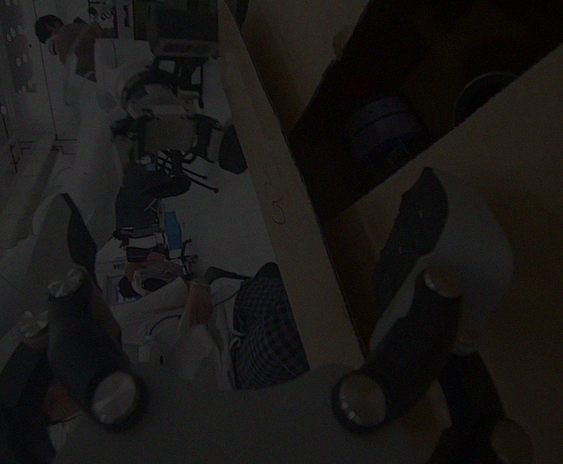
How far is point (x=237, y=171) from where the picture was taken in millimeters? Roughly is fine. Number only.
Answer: 350
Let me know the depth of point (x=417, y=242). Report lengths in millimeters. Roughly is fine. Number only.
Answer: 88
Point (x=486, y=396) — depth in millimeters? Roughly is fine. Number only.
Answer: 81
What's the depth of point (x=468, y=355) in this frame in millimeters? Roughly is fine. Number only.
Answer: 87
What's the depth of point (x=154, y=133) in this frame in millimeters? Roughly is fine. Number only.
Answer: 305
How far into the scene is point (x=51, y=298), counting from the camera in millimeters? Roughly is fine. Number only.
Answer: 77
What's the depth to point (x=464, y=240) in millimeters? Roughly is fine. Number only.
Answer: 80
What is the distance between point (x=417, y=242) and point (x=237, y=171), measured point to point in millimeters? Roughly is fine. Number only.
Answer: 284
